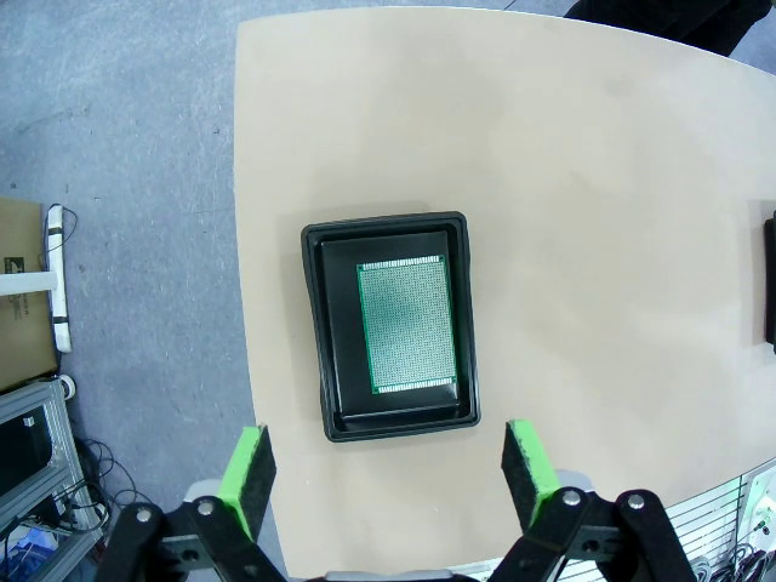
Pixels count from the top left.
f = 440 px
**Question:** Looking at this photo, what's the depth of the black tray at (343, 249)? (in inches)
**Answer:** about 15 in

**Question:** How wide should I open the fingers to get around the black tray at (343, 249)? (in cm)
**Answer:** about 13 cm

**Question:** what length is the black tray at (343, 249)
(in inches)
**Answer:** about 7 in

